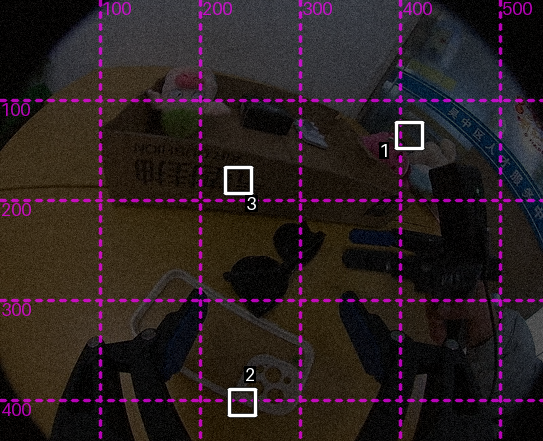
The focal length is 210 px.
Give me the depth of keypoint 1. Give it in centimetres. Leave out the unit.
78.2
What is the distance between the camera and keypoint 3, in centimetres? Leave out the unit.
19.7
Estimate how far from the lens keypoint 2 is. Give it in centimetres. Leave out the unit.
12.4
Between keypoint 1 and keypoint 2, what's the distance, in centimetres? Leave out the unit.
114.0
